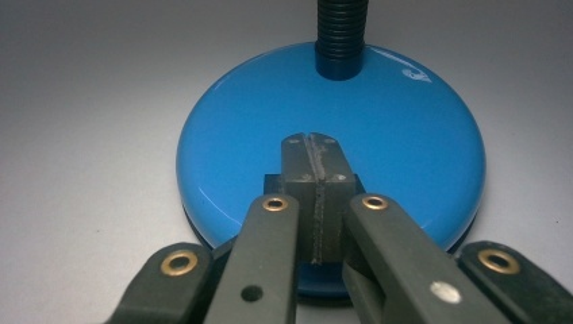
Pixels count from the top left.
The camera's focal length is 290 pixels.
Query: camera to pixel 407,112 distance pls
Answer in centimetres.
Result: 13.3 centimetres
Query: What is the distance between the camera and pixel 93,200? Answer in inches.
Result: 5.8 inches
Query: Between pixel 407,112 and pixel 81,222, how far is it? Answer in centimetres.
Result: 16.2 centimetres
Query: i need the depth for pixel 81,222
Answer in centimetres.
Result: 14.0 centimetres
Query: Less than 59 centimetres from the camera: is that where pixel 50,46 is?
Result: yes
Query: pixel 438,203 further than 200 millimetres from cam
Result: no
